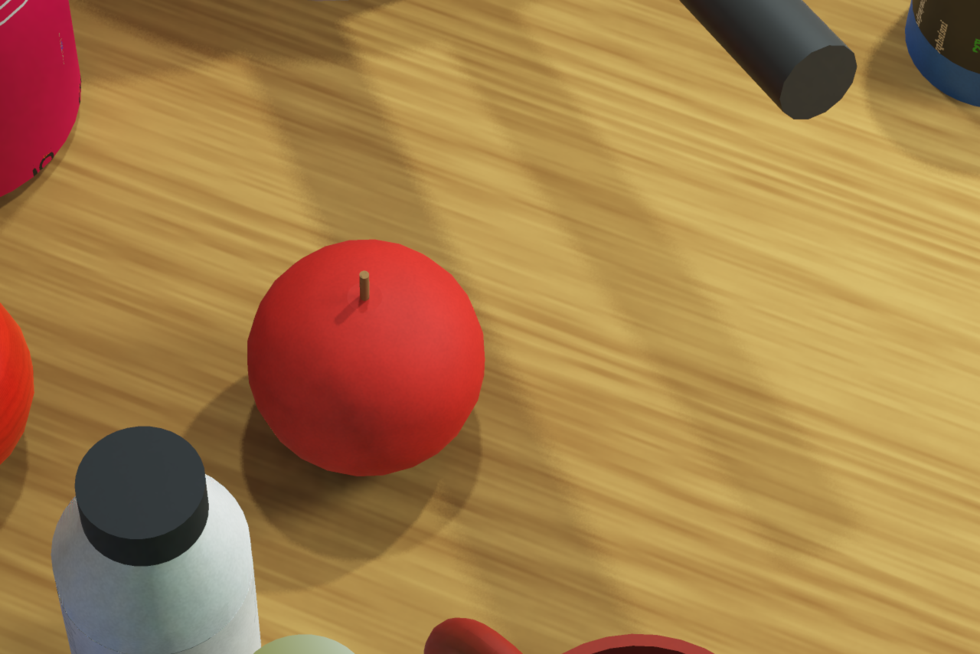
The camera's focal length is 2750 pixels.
Next, the distance between the bottle at x=153, y=553 and point x=883, y=425. Tell me briefly. approx 232 mm
Ranking point x=883, y=425 and the bottle at x=153, y=553 by distance from the camera, which comes out farther? Answer in a sentence. The more distant is point x=883, y=425.
Quick one: depth of point x=752, y=63? Tell me briefly. About 663 mm from the camera.
What's the depth of point x=81, y=564 in this frame? Tell me briefly. Looks like 643 mm.
